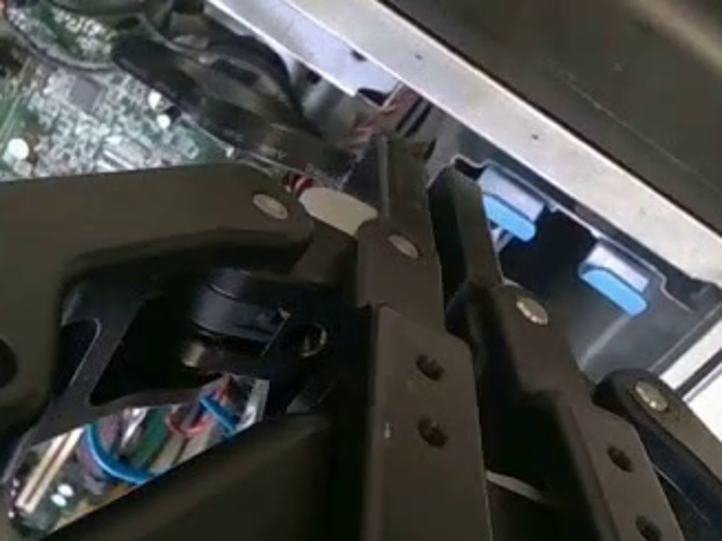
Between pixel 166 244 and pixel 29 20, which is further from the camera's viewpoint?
pixel 29 20

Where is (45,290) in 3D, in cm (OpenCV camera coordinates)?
(-2.9, 0.2, 8.0)

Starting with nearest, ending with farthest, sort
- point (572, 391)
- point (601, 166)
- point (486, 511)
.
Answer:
point (486, 511) < point (572, 391) < point (601, 166)

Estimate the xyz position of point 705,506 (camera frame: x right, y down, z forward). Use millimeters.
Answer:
(42, 29, 106)

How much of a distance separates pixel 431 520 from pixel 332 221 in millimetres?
57

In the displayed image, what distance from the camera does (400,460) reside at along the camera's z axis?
8.0 cm

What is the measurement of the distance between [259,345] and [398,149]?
5.4 cm

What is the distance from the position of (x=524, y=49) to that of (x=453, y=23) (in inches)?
0.57

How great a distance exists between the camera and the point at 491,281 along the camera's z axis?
13.4 cm

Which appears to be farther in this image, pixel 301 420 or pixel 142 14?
pixel 142 14

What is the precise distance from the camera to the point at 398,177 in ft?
0.463

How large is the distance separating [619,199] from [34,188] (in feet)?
0.400

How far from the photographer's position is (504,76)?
167 millimetres

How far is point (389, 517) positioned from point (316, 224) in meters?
0.056

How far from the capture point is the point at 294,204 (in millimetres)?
116

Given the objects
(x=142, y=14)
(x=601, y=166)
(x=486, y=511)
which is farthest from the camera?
(x=142, y=14)

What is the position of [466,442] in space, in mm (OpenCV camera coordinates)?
(10, 17, 87)

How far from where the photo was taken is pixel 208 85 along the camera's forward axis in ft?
1.087

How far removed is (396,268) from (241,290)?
2.0 centimetres

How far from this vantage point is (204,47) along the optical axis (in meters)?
0.323

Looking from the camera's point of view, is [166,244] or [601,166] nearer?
[166,244]

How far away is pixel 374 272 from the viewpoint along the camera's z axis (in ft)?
0.362

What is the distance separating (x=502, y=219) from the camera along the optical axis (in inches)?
7.56
